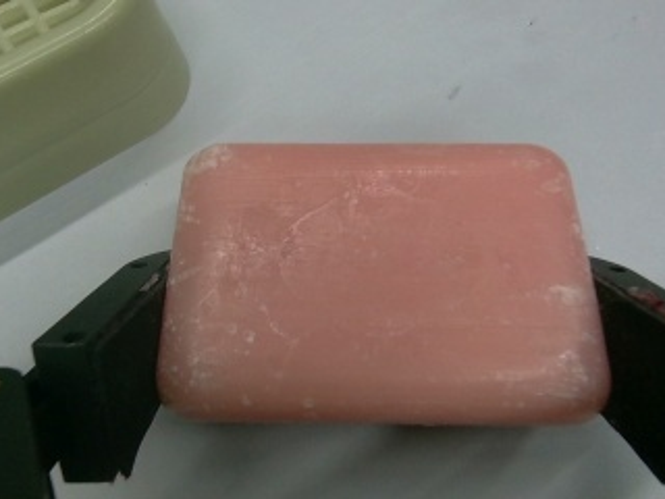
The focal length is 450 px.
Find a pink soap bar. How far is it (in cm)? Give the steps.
Pixel: (383, 298)
Endpoints: (169, 284), (591, 284)
Size in pixels = 591 − 169 = 422 px
Actual size ≈ 6.9 cm
Distance from the camera = focal length × actual size ÷ size in pixels = 450 × 6.9 ÷ 422 = 7.4 cm
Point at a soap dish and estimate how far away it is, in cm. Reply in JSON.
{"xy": [32, 84], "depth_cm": 9.1}
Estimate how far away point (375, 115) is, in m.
0.125
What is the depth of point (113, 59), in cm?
9.7
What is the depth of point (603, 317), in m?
0.075
